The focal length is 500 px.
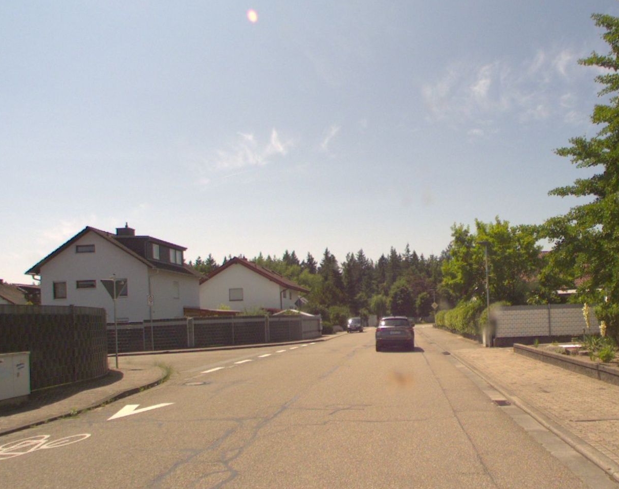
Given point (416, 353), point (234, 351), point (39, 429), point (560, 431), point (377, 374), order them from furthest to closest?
point (234, 351) > point (416, 353) > point (377, 374) > point (39, 429) > point (560, 431)

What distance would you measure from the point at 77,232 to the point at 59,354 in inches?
1115

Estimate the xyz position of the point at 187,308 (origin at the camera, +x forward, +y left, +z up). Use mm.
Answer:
(43532, 9821, -5453)

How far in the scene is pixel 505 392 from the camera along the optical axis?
877 cm

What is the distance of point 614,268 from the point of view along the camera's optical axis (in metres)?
9.32

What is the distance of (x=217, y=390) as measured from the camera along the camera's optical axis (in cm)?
1129

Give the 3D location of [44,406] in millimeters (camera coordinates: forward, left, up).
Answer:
(10242, 5010, -3142)

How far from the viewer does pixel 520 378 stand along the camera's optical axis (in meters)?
10.4

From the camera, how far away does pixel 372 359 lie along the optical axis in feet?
57.1

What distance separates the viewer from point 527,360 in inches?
553

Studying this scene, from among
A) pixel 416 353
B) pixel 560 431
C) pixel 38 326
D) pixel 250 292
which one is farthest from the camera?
pixel 250 292

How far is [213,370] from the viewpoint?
16356 mm

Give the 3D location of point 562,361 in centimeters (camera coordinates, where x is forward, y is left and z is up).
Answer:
(1180, -663, -297)

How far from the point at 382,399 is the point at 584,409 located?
3.47 m

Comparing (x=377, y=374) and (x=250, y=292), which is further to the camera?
(x=250, y=292)

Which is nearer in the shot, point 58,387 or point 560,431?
point 560,431

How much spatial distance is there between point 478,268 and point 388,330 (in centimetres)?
688

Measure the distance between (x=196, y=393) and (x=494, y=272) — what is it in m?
17.6

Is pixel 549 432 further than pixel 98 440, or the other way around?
pixel 98 440

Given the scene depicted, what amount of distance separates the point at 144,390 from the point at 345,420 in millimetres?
6575

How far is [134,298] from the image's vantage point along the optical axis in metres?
37.7

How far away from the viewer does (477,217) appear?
27903 millimetres

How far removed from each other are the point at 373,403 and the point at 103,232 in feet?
116
